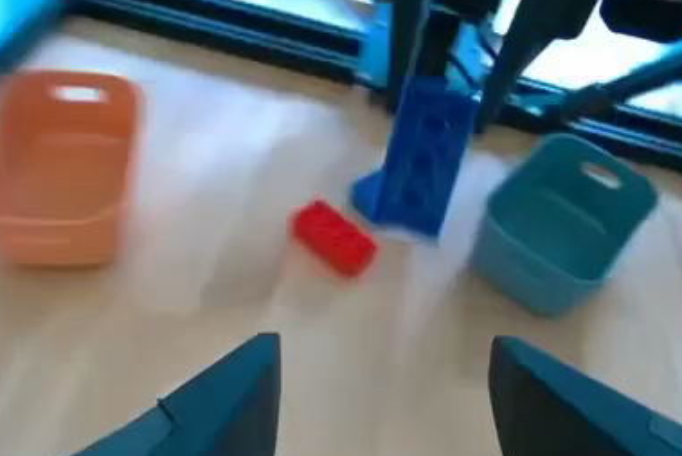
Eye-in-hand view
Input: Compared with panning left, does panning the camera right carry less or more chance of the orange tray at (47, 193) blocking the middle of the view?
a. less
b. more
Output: a.
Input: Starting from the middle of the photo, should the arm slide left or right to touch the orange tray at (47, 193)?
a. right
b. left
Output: b.
